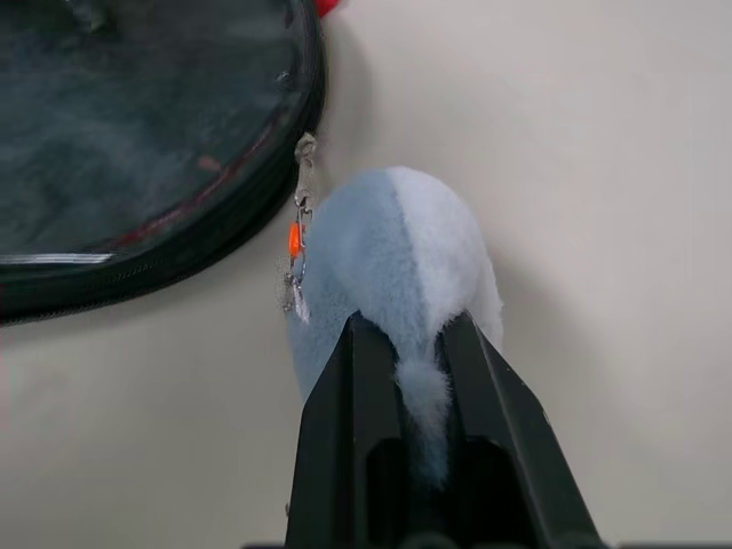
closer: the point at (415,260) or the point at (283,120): the point at (415,260)
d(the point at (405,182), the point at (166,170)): 9 centimeters
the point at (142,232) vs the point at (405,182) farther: the point at (142,232)
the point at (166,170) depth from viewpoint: 15 centimeters
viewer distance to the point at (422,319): 7 centimeters
